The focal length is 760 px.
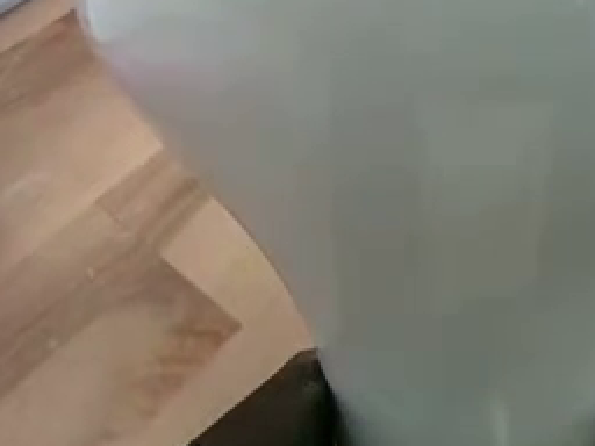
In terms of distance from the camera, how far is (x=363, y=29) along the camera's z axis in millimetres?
63

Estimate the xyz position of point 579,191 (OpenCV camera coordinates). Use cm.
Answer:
(2.5, -0.3, 6.4)

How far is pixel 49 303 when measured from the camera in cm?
15.7

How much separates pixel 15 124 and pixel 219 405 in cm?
7.9

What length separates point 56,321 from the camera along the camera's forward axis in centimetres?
15.6

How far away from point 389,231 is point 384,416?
24 mm

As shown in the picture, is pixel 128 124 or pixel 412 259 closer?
pixel 412 259

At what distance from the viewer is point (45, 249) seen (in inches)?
6.42

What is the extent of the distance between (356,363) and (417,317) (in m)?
0.011

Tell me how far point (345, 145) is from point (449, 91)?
10mm

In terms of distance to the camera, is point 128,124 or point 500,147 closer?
point 500,147

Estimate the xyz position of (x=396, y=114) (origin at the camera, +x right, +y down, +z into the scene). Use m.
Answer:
(0.009, -0.009, 0.064)

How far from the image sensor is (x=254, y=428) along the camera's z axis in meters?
0.079

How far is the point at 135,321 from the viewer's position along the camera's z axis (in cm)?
15.8

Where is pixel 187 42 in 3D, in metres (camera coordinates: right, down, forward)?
(-0.010, -0.016, 0.070)

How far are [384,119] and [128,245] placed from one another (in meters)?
0.112

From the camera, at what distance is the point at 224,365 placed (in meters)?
0.157

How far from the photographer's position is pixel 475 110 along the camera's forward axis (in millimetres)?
62

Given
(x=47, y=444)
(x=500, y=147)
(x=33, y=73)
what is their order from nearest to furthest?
(x=500, y=147) → (x=47, y=444) → (x=33, y=73)

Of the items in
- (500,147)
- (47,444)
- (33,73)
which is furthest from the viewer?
(33,73)

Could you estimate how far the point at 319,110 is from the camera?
0.066 m
